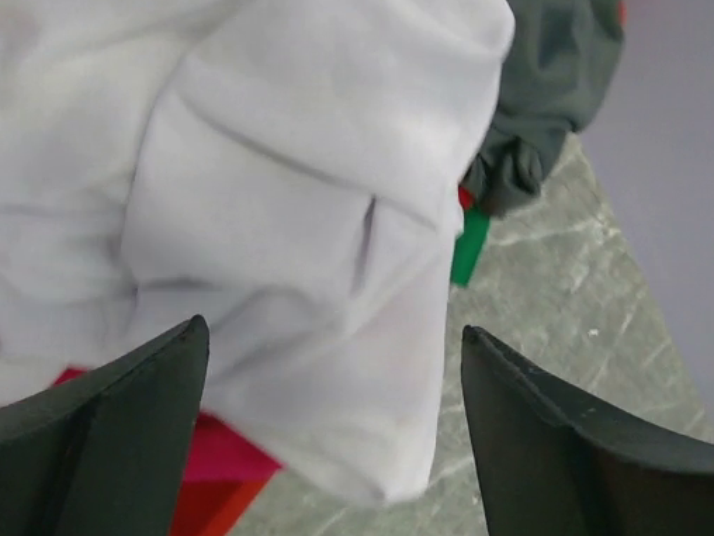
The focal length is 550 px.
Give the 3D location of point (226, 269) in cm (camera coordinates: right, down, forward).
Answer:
(-4.7, 0.1, 20.0)

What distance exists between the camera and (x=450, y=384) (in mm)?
449

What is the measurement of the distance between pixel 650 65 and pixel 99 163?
1.244 feet

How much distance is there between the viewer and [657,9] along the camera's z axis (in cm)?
36.0

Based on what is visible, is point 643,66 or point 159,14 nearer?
point 159,14

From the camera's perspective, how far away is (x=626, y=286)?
1.843ft

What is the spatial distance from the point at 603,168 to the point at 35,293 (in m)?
0.464

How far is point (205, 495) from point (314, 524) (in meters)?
0.151

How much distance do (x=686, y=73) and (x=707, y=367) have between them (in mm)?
393

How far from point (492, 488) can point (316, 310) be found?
0.387ft

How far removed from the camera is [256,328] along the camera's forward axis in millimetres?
216

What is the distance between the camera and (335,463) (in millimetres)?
244

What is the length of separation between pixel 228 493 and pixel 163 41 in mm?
207

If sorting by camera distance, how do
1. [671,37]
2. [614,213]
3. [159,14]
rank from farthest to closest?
[614,213] > [671,37] > [159,14]

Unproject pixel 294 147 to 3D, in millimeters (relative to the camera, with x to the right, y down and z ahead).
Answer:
(-23, -45, 204)

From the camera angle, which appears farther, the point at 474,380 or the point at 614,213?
the point at 614,213

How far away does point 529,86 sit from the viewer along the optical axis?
242 mm

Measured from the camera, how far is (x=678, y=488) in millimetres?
48

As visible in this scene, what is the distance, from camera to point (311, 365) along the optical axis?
234 mm

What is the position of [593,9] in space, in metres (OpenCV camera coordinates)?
(0.143, -0.156, 0.330)

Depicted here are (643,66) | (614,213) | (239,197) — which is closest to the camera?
(239,197)

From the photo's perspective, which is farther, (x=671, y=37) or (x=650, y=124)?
(x=650, y=124)

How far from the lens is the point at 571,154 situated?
0.485m
